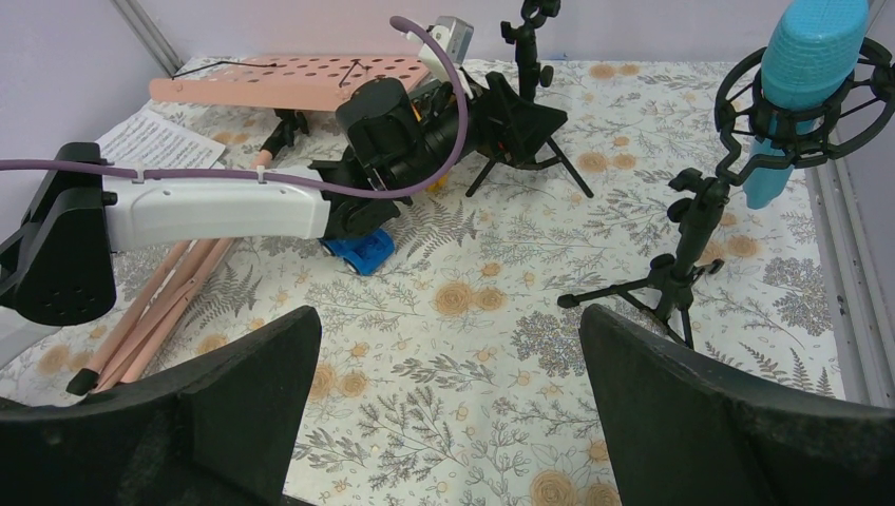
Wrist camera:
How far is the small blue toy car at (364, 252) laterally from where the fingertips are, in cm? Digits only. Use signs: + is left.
+10.4

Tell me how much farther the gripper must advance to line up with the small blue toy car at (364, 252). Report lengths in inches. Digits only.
10.9

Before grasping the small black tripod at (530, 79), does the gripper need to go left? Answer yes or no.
no

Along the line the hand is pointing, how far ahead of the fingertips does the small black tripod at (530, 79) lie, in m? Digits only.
0.379

